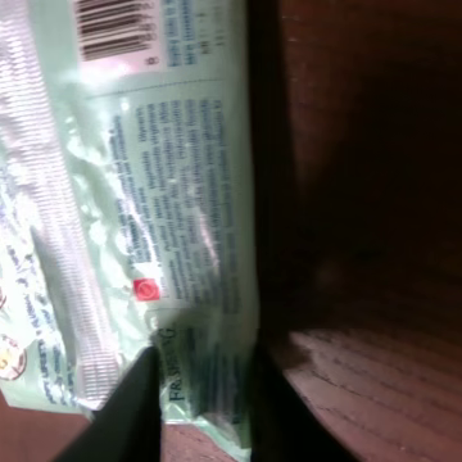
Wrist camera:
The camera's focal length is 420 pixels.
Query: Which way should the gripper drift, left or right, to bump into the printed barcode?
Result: left
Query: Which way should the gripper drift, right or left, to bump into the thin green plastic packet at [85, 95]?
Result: left
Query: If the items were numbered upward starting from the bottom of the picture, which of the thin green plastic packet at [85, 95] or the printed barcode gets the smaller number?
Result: the thin green plastic packet
